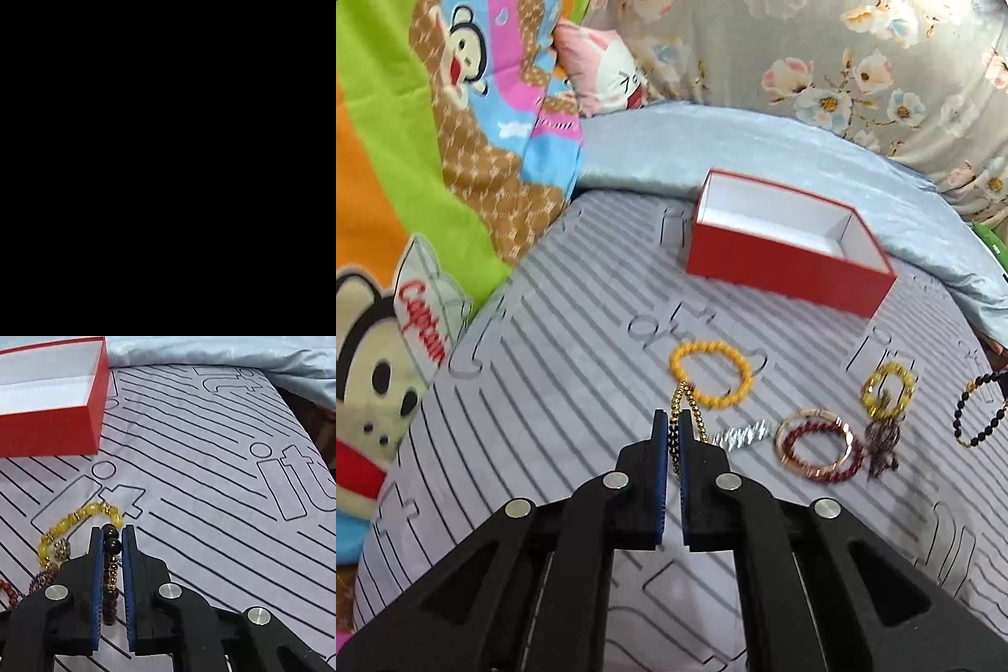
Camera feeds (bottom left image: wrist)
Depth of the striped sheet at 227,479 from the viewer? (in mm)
~288 mm.

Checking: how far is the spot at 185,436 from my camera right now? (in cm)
~32.4 cm.

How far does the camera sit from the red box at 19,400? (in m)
~0.366 m.

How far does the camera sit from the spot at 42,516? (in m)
~0.255 m.

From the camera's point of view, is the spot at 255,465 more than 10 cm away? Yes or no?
Yes.

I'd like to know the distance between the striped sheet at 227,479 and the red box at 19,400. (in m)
~0.320 m.

